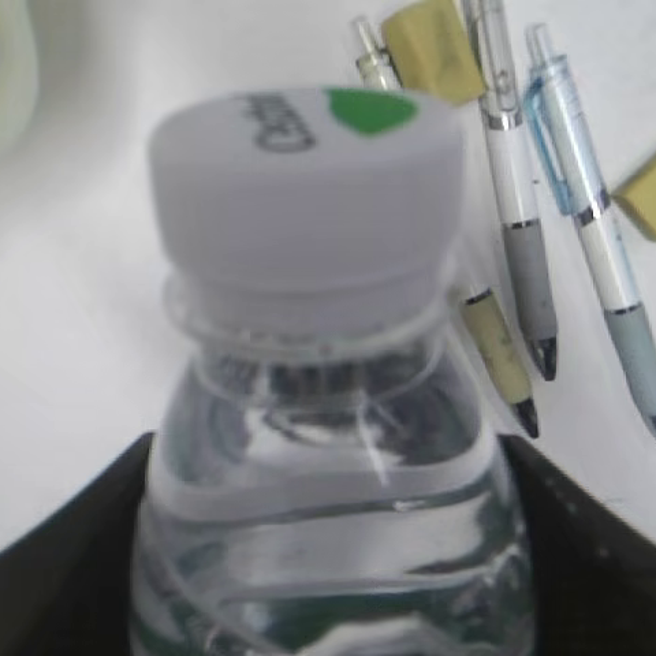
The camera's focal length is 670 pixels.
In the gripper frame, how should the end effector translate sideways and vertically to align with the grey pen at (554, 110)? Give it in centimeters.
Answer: 6.8 to the right; 5.7 up
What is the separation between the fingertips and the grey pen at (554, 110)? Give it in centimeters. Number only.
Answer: 14.2
